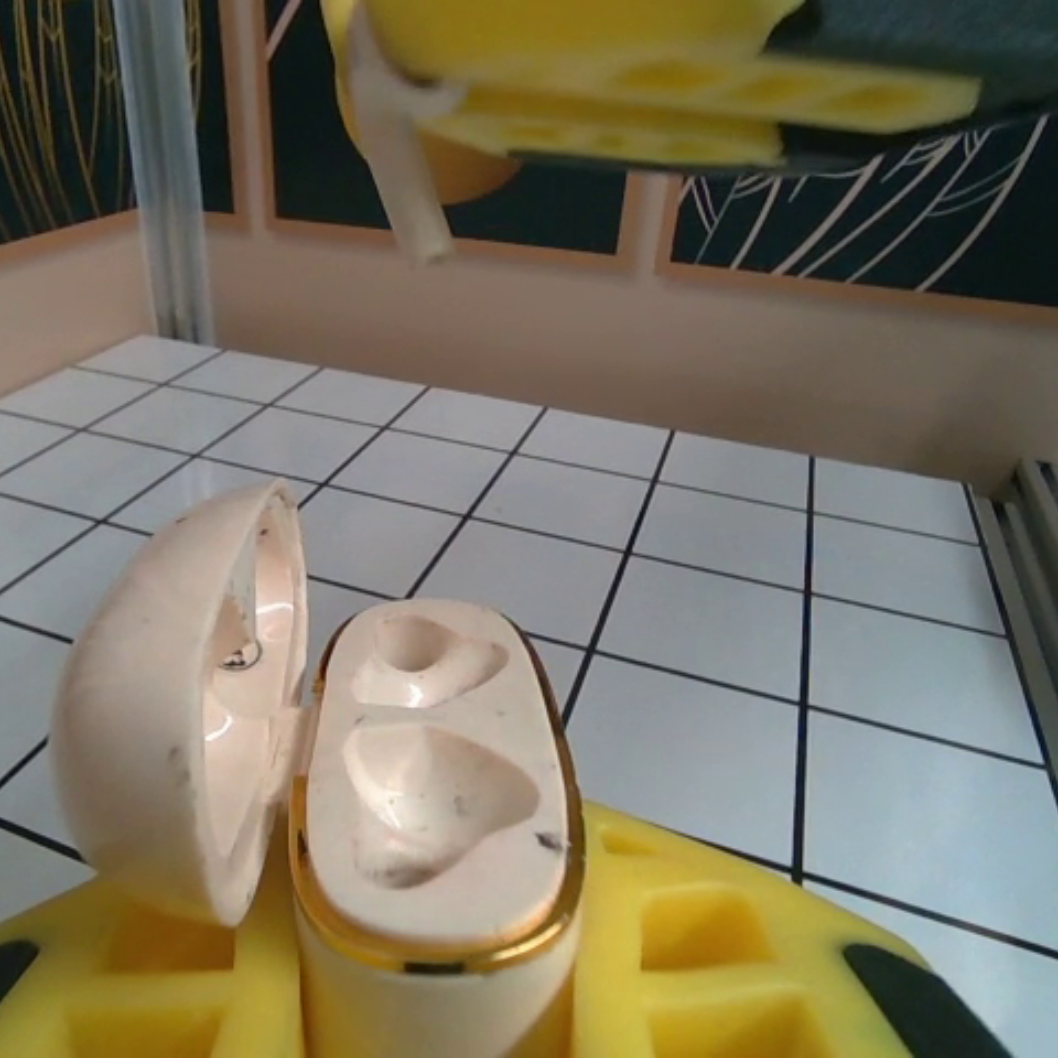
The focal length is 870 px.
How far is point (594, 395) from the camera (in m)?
0.742
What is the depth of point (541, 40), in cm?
7.8
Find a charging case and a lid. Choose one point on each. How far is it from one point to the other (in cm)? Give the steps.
Charging case: at (422, 781), depth ≈ 7.6 cm
Lid: at (177, 710), depth ≈ 6.8 cm
Difference in the image plane ≈ 2.1 cm
Depth difference = 7.6 - 6.8 = 0.8 cm
Total distance = √(difference in the image plane² + depth difference²) = √(2.1² + 0.8²) = 2.2 cm
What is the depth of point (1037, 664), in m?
0.433
